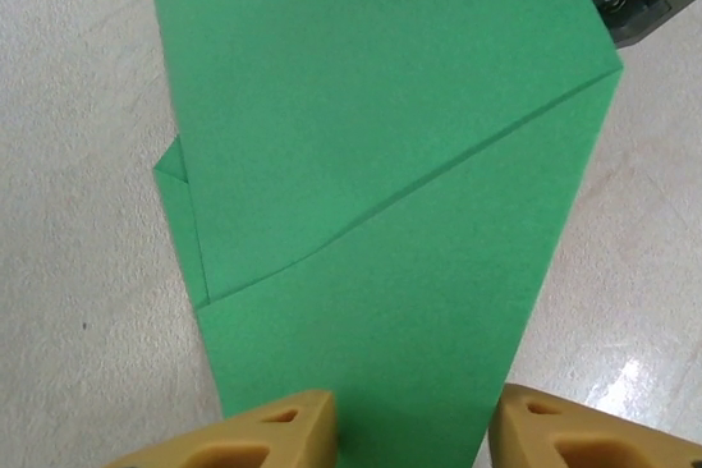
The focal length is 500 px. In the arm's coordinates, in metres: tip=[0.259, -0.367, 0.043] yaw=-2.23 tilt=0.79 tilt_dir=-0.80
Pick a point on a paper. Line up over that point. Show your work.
Paper: at (384, 178)
Where the gripper would land: (408, 407)
Gap right in the picture ≈ -0.006 m
Gap up in the picture ≈ 0.039 m
Picture right, in the arm's axes = (cos(yaw), sin(yaw)) = (cos(-2.23), sin(-2.23)) = (-0.612, -0.790)
Picture up, in the arm's axes = (-sin(yaw), cos(yaw)) = (0.790, -0.612)
Move = gap right · picture right + gap up · picture up = -0.006 · (-0.612, -0.790) + 0.039 · (0.790, -0.612) = (0.034, -0.019) m
New position = tip + move = (0.259, -0.367) + (0.034, -0.019) = (0.293, -0.386) m
Length of the move = √(0.034² + (-0.019)²) = 0.039 m
Lined up already (within 0.02 m)? 0.039 ≥ 0.02, so no
